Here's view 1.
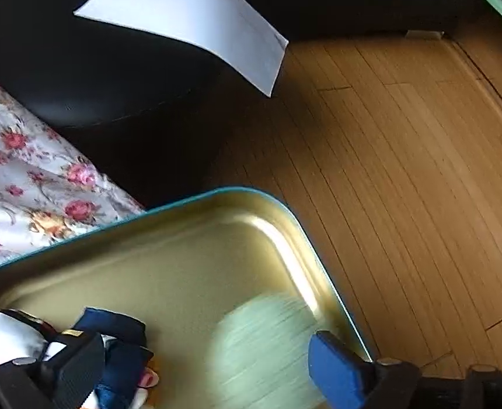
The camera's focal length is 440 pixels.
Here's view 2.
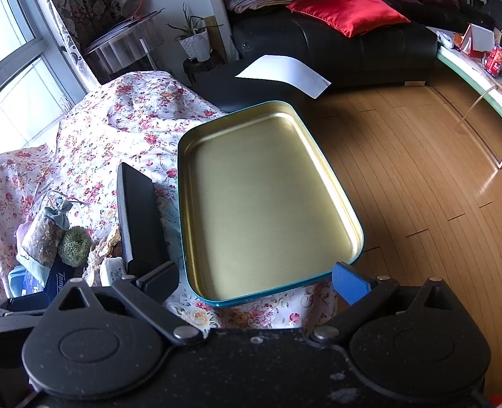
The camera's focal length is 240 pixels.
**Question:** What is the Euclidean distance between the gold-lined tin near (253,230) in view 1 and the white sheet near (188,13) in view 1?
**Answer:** ~0.35 m

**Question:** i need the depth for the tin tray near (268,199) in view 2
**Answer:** ~0.31 m

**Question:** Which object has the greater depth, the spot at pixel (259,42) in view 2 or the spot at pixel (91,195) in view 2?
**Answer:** the spot at pixel (259,42) in view 2

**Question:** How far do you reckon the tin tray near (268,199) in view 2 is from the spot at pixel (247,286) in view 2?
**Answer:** ~0.12 m

